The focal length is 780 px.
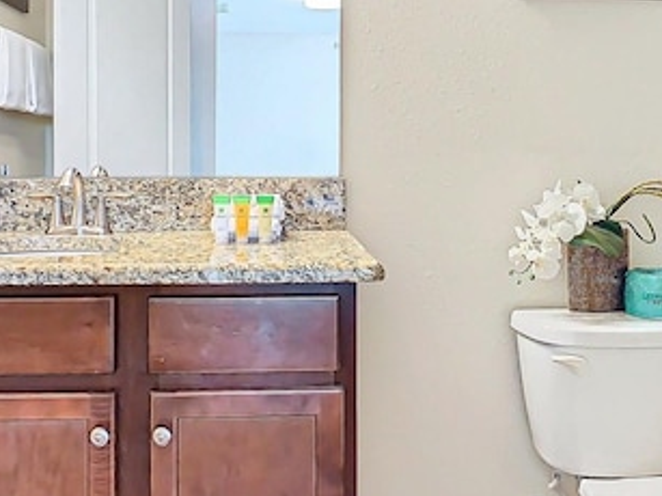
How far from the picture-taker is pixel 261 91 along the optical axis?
1.84m

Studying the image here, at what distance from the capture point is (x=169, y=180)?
1843 millimetres

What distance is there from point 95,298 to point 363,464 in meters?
0.91

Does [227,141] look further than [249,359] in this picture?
Yes

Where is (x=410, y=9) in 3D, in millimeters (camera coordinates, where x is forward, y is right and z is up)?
(1844, 191, 573)

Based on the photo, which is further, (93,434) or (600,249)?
(600,249)

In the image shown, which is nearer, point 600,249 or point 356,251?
point 356,251

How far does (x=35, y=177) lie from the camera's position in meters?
1.82

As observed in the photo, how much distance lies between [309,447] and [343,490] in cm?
10

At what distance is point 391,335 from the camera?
1.93 meters

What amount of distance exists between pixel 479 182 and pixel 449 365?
1.48 ft

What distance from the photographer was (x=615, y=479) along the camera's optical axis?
1.76m

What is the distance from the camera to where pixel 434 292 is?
1.92 metres

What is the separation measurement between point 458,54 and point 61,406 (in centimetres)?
118

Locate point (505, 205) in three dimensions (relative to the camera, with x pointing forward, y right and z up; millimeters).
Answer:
(1917, 421, 105)

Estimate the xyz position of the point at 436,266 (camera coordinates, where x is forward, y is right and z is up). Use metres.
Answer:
(1.92, 0.25, -0.04)

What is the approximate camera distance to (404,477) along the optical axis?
1971 millimetres

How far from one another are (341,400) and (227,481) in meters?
0.23

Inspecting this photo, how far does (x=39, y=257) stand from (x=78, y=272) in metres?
0.28

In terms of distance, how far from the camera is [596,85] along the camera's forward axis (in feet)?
6.24

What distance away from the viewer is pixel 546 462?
189cm
